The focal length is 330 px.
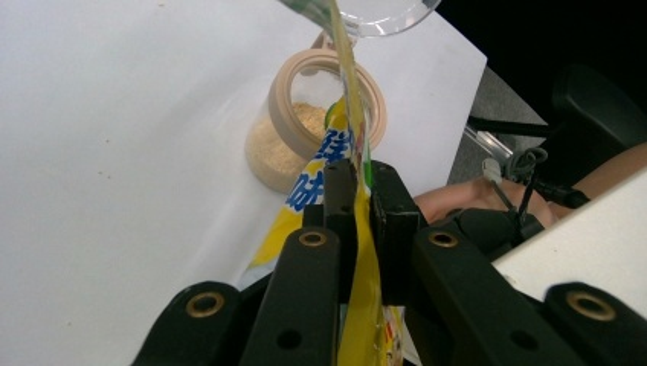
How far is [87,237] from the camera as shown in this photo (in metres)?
0.216

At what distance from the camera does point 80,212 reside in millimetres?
218

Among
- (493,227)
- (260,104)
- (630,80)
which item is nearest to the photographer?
(493,227)

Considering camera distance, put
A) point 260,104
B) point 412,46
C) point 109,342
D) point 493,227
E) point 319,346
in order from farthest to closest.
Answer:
point 412,46 → point 260,104 → point 109,342 → point 493,227 → point 319,346

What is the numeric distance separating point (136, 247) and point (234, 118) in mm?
126

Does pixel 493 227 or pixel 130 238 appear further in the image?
pixel 130 238

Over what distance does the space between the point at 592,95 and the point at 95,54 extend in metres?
0.482

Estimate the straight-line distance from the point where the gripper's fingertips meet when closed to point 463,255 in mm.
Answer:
49

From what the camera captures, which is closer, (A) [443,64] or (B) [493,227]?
(B) [493,227]

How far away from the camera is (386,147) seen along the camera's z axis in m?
0.342

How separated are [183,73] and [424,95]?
26.0 cm

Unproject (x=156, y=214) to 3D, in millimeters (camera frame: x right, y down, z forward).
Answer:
(-120, 22, 237)

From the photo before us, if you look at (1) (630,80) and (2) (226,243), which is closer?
(2) (226,243)

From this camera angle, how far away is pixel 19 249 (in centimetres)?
20.0

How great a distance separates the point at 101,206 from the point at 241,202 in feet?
0.312

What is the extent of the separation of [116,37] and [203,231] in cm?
17.0

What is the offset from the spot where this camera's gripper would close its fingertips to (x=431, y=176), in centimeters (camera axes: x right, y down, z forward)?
(10.6, -1.0, 24.5)

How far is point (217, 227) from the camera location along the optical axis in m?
0.251

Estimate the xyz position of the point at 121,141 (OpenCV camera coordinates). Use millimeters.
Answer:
(-148, -31, 241)

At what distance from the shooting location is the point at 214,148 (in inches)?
10.52

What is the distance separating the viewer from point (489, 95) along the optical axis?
1.515m

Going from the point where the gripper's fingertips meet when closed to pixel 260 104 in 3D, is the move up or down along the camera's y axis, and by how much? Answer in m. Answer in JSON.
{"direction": "up", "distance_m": 0.072}

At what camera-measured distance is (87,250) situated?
214 mm

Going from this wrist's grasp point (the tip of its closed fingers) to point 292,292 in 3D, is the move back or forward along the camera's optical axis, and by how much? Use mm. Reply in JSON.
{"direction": "back", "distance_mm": 53}

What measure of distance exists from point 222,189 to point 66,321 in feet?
0.411

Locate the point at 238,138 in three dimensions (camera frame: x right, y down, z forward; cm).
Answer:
(-7.1, -3.8, 27.9)

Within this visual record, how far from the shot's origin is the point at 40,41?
23.7cm
